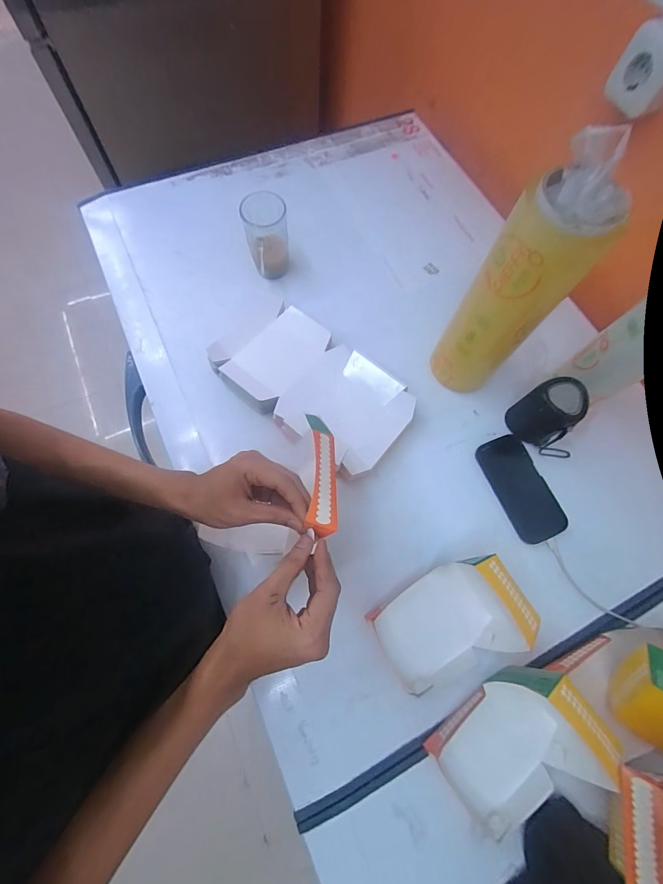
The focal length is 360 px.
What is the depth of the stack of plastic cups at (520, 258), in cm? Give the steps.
Edges: (628, 142), (431, 362)
Actual size ~ 39.5 cm
Size in the image = sqrt((628 - 431)**2 + (362 - 142)**2) = 295 px
Depth = focal length * actual size / size in the image = 360 * 39.5 / 295 = 48.2 cm
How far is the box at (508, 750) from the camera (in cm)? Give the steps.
Edges: (493, 681), (604, 831)
Actual size ~ 21.6 cm
Size in the image = sqrt((604 - 493)**2 + (831 - 681)**2) = 187 px
Depth = focal length * actual size / size in the image = 360 * 21.6 / 187 = 41.6 cm
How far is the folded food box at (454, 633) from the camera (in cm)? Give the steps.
Edges: (385, 655), (522, 592)
Actual size ~ 19.3 cm
Size in the image = sqrt((522 - 385)**2 + (655 - 592)**2) = 151 px
Depth = focal length * actual size / size in the image = 360 * 19.3 / 151 = 46.0 cm
